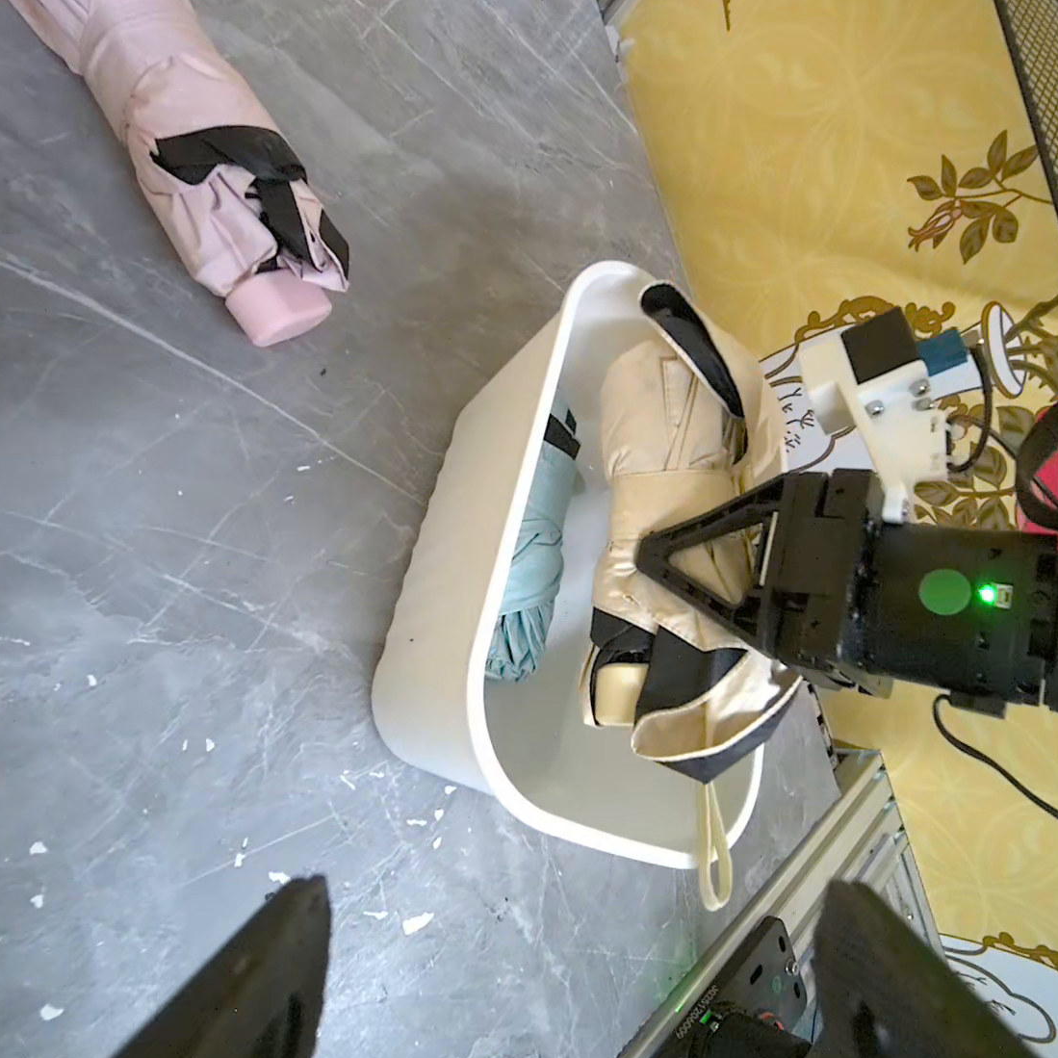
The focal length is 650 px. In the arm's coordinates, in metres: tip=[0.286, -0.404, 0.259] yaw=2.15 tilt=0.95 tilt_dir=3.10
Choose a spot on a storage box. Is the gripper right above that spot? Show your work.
Storage box: at (427, 609)
Where the gripper would land: (210, 794)
Offset right in the image ~ 0.070 m
Offset up in the image ~ 0.076 m
Image right, in the arm's axes = (cos(yaw), sin(yaw)) = (cos(2.15), sin(2.15)) = (-0.547, 0.837)
Image up, in the arm's axes = (-sin(yaw), cos(yaw)) = (-0.837, -0.547)
Move = offset right * image right + offset up * image up = 0.070 * (-0.547, 0.837) + 0.076 * (-0.837, -0.547) = (-0.102, 0.017) m
New position = tip + move = (0.286, -0.404) + (-0.102, 0.017) = (0.184, -0.387) m
Distance to move = sqrt((-0.102)**2 + 0.017**2) = 0.103 m
Lined up (within 0.02 m)? 0.103 >= 0.02, so no
